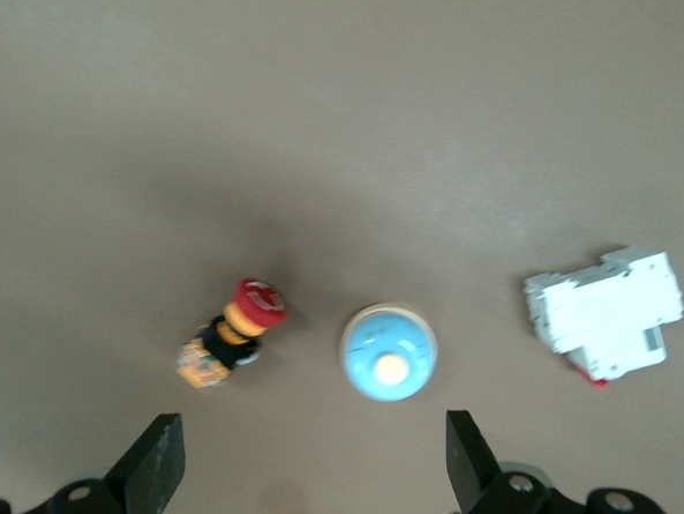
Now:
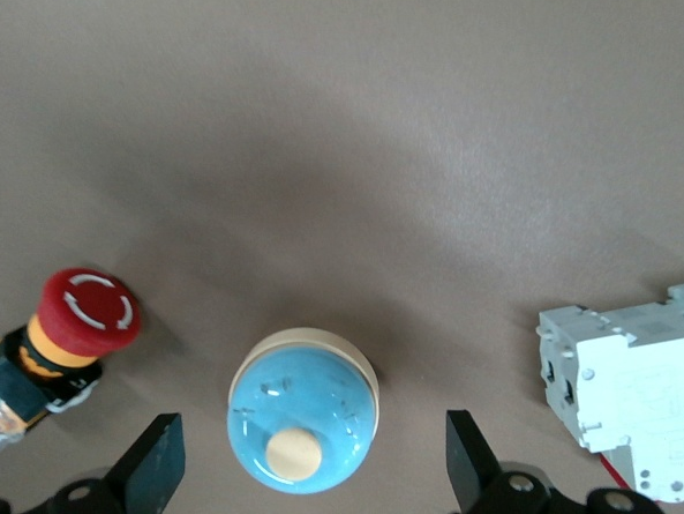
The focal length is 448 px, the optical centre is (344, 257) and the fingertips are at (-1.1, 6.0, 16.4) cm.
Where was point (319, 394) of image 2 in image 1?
[400, 336]
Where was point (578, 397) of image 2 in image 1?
[549, 320]
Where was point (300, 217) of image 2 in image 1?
[372, 236]
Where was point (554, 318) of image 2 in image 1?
[534, 280]
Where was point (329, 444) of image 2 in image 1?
[411, 362]
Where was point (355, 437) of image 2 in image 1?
[425, 359]
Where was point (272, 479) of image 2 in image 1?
[380, 387]
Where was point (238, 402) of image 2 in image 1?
[352, 346]
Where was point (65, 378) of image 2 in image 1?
[247, 344]
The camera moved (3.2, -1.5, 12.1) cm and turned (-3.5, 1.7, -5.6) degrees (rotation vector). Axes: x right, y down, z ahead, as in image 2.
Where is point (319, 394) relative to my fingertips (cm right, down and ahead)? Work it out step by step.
Match in image 1: (400, 336)
Lens distortion: small
Corrected for the turn = (400, 336) rotated by (3.5, -1.7, 5.6) degrees = (380, 312)
Disparity in y = 312 - 394 = -82 px
Pixels from centre = 312 - 257 = 55 px
Depth = (focal length * move down - pixels from centre * move ahead) / disparity = (448 * (-1.5) - 55 * 12.1) / (-82) = (-672 - 665.5) / (-82) = -1337.5 / (-82) = 16.3 cm
Right of the camera = (x - centre x) * depth / focal length = (319 - 344) * 16.3 / 448 = -0.9 cm
Down from the camera = (y - centre y) * depth / focal length = (394 - 257) * 16.3 / 448 = 5.0 cm
From the fingertips = (right, down, depth) - fingertips = (-0.9, 5.0, 16.3) - (-1.1, 6.0, 16.4) = (0.2, -1.0, -0.1) cm
Between the fingers? yes
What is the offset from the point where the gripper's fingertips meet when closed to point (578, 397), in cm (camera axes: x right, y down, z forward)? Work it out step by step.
Match in image 1: (549, 320)
Lens distortion: small
Corrected for the turn = (549, 320) rotated by (3.5, -1.7, 5.6) degrees = (526, 310)
Disparity in y = 310 - 397 = -87 px
Pixels from centre = 310 - 257 = 53 px
Depth = (focal length * move down - pixels from centre * move ahead) / disparity = (448 * (-1.5) - 53 * 12.1) / (-87) = (-672 - 641.3) / (-87) = -1313.3 / (-87) = 15.1 cm
Right of the camera = (x - centre x) * depth / focal length = (578 - 344) * 15.1 / 448 = 7.9 cm
Down from the camera = (y - centre y) * depth / focal length = (397 - 257) * 15.1 / 448 = 4.7 cm
From the fingertips = (right, down, depth) - fingertips = (7.9, 4.7, 15.1) - (-1.1, 6.0, 16.4) = (9.0, -1.3, -1.3) cm
Between the fingers? no
